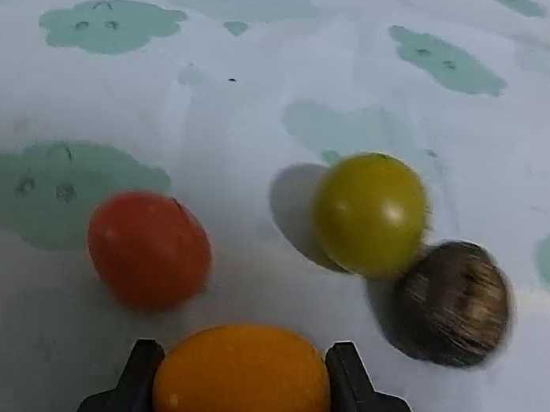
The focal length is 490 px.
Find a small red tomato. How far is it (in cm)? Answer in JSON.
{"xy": [146, 246], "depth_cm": 11.0}
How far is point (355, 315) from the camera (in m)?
0.143
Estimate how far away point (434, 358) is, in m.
0.132
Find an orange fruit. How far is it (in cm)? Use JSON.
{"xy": [238, 392], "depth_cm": 9.1}
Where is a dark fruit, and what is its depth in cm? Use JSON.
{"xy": [452, 304], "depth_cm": 12.4}
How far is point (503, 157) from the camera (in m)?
0.191
